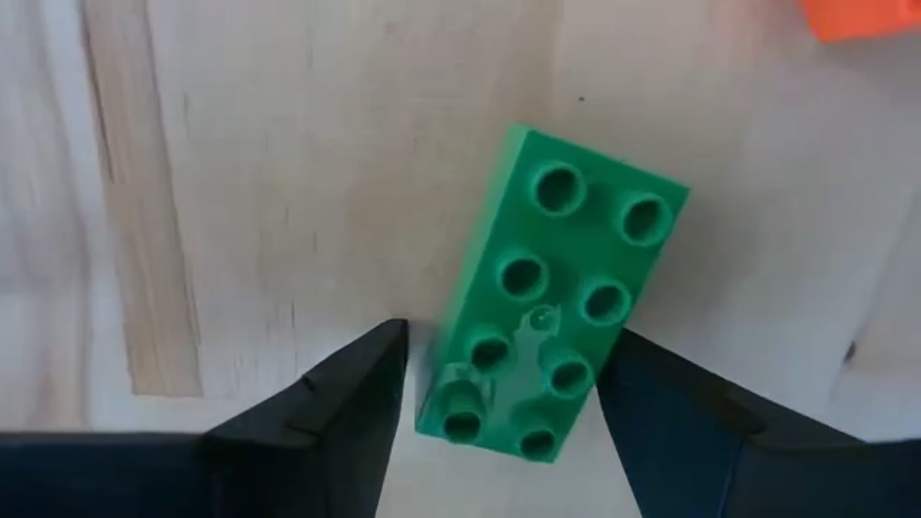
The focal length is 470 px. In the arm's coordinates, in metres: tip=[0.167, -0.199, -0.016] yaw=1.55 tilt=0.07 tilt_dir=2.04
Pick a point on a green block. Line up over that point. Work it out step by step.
Green block: pixel (569, 274)
Where the gripper would land: (506, 344)
Gap right in the image ≈ 0.006 m
Gap up in the image ≈ 0.025 m
Image right, in the arm's axes = (cos(yaw), sin(yaw)) = (cos(1.55), sin(1.55)) = (0.021, 1.000)
Image up, in the arm's axes = (-sin(yaw), cos(yaw)) = (-1.000, 0.021)
Move = gap right · image right + gap up · image up = 0.006 · (0.021, 1.000) + 0.025 · (-1.000, 0.021) = (-0.025, 0.007) m
Goal = tip + move = (0.167, -0.199) + (-0.025, 0.007) = (0.142, -0.192) m
Distance to move = √((-0.025)² + 0.007²) = 0.026 m
Lined up already (within 0.02 m)? 0.026 ≥ 0.02, so no
